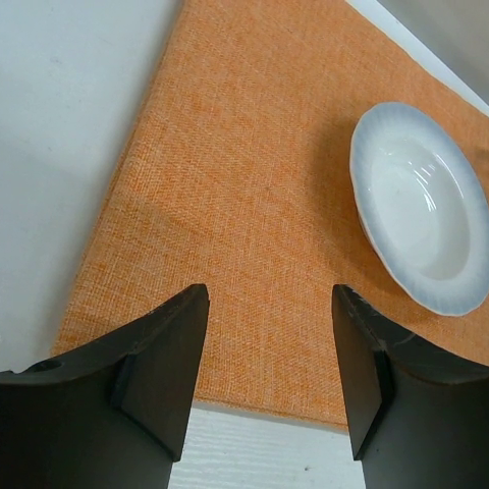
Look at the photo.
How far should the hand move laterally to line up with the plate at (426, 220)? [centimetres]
12.9 cm right.

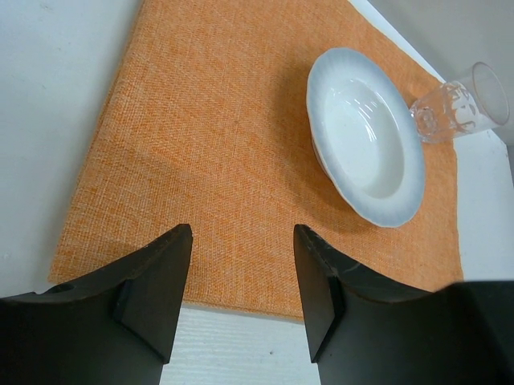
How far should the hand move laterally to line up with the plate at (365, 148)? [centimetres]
12.2 cm right.

